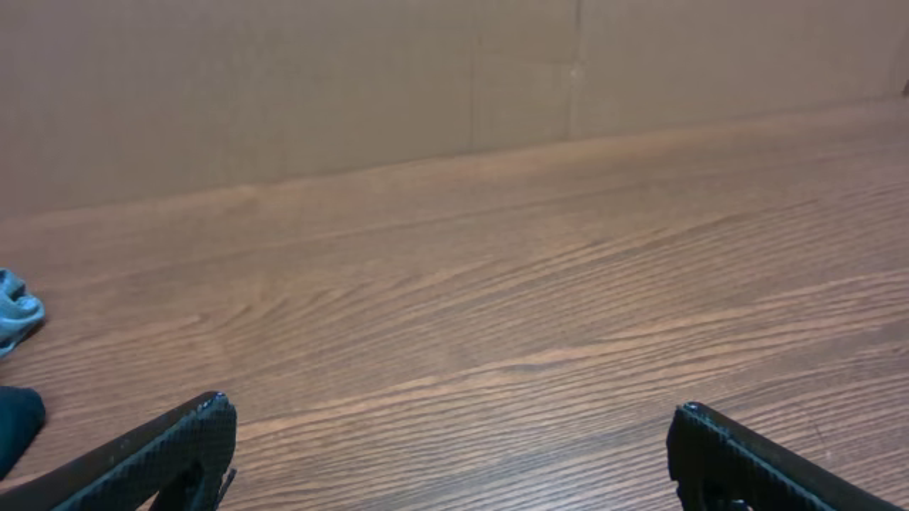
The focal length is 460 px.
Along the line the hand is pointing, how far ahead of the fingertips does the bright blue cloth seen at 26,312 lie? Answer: Approximately 22.6 centimetres.
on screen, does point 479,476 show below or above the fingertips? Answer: Below.
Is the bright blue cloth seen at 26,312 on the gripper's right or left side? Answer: left
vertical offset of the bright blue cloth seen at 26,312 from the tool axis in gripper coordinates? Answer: 12.3 centimetres down.
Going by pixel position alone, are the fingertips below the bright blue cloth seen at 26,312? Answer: Yes.
